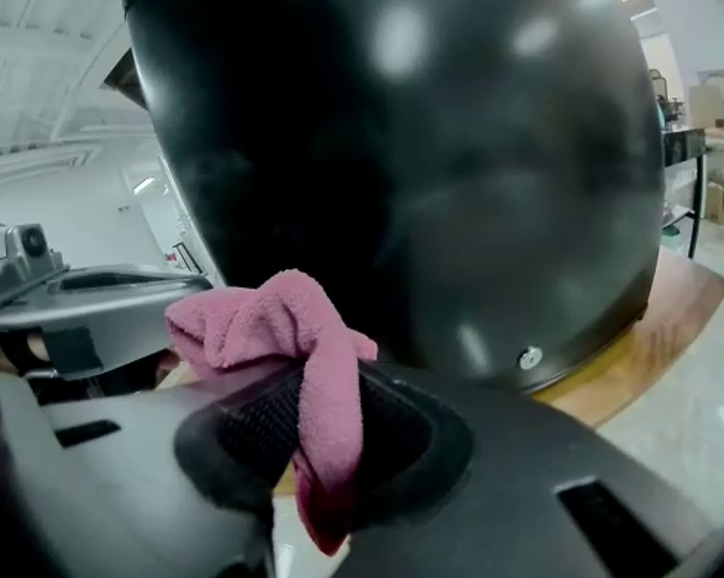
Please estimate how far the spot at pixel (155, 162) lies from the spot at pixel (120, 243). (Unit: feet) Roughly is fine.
5

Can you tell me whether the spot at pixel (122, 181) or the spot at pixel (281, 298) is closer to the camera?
spot at pixel (281, 298)

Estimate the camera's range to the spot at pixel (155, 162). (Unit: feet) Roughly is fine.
8

